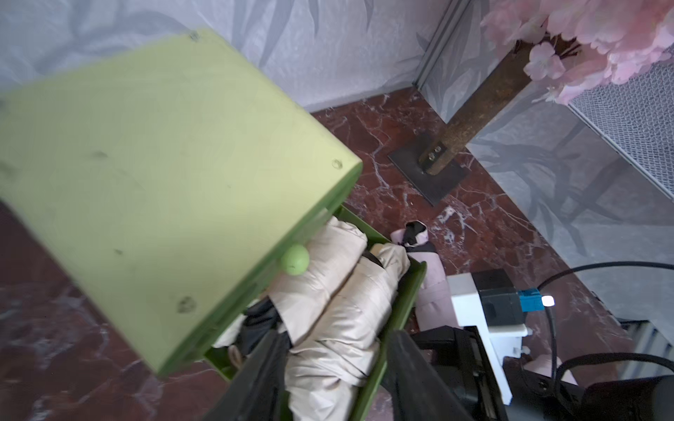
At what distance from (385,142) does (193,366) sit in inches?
19.80

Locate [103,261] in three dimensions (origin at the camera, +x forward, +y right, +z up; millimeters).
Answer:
(127, -125, -27)

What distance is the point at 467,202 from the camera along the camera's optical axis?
52.0 centimetres

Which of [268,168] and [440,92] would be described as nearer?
[268,168]

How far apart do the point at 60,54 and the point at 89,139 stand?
0.858ft

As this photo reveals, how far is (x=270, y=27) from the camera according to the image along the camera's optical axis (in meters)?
0.391

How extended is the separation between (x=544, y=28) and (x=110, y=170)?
43.9cm

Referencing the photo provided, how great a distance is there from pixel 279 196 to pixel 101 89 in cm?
14.3

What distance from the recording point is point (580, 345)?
427 millimetres

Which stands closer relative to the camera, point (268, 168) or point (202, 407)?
point (268, 168)

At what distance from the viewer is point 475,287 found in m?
0.186

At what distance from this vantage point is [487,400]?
187mm

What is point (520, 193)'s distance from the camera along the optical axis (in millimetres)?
601

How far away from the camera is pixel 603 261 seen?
1.678ft

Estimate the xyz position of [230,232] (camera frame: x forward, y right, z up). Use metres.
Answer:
(0.149, -0.067, -0.014)

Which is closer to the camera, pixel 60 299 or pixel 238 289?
pixel 238 289

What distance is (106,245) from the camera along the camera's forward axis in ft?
0.425

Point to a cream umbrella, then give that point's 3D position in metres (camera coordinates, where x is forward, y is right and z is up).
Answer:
[329, 328], at (0.215, -0.006, -0.102)
